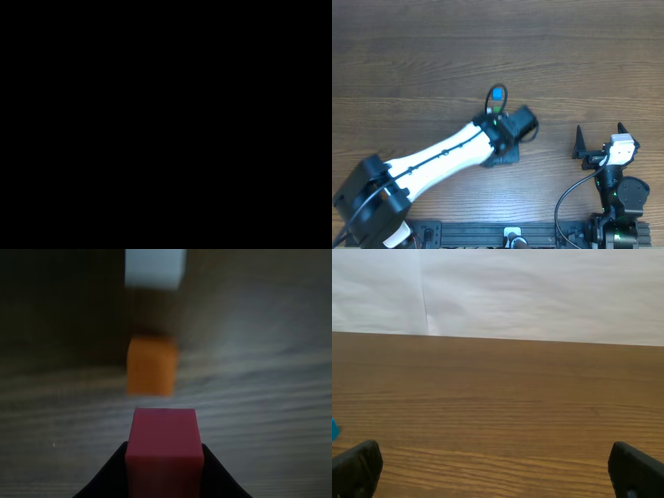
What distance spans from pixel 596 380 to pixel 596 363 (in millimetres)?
77

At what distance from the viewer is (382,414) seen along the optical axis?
1.215ft

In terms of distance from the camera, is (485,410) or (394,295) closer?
(485,410)

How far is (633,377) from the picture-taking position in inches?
18.96

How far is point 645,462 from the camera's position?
78 mm

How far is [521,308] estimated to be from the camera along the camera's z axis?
0.59m

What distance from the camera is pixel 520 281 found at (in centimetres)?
55.6

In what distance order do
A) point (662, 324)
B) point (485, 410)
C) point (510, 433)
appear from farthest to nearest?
point (662, 324), point (485, 410), point (510, 433)

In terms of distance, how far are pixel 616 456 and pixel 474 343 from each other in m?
0.54

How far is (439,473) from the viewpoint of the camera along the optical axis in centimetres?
28.3

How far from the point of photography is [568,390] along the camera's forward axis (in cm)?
44.1

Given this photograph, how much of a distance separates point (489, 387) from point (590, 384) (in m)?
0.19

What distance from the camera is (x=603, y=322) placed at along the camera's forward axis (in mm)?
591

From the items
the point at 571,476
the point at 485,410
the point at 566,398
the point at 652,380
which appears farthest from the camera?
the point at 652,380

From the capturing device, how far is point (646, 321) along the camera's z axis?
581 millimetres

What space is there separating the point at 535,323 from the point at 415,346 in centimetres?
30.6

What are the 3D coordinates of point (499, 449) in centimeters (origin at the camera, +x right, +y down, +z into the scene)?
(0.2, 10.2, 31.7)

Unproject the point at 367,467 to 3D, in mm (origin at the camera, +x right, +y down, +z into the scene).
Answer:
(-49, 35, 88)

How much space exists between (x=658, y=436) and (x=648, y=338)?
35.0 centimetres

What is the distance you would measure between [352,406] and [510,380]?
0.28 meters

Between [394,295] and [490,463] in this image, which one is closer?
[490,463]

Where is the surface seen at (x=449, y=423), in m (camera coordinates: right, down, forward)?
(-0.074, 0.075, 0.359)
